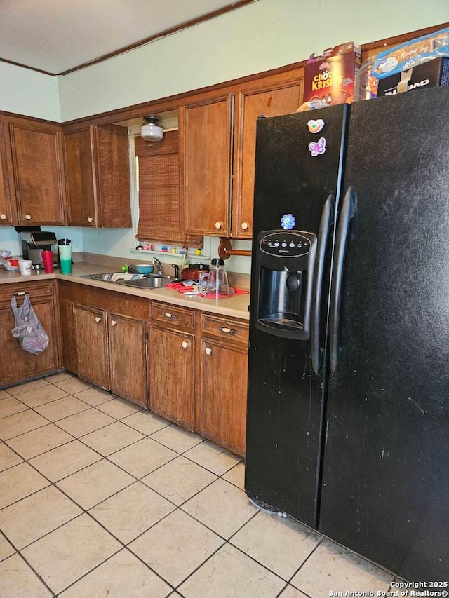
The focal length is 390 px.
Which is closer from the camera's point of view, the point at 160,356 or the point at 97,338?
the point at 160,356

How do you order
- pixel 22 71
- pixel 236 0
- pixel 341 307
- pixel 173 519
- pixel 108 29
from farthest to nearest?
pixel 22 71 → pixel 108 29 → pixel 236 0 → pixel 173 519 → pixel 341 307

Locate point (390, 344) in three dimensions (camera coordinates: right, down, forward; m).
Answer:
(0.59, 0.16, 1.38)

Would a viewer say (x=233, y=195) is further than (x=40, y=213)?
No

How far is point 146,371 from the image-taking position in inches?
108

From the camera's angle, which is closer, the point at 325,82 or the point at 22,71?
the point at 325,82

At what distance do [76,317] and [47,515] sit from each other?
1.69 metres

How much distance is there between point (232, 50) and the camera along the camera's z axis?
2.35 m

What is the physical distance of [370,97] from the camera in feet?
4.98

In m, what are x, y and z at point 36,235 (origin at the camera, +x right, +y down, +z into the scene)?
(-1.71, -0.58, 3.55)

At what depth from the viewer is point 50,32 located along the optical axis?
2697 millimetres

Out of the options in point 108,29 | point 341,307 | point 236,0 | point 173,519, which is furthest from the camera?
point 108,29

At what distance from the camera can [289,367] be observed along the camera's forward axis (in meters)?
1.66

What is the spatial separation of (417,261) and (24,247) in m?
3.43

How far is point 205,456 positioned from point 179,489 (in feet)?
1.06

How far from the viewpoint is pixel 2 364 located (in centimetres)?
315

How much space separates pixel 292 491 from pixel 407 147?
57.8 inches

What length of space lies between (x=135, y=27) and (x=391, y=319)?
2.53 meters

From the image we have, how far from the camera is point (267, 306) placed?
1.74 metres

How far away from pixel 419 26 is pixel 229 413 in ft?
6.99

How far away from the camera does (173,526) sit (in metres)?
1.82

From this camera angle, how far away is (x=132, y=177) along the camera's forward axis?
347cm

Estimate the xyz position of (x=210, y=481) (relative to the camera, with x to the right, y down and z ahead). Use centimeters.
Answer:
(-8, 100, 212)
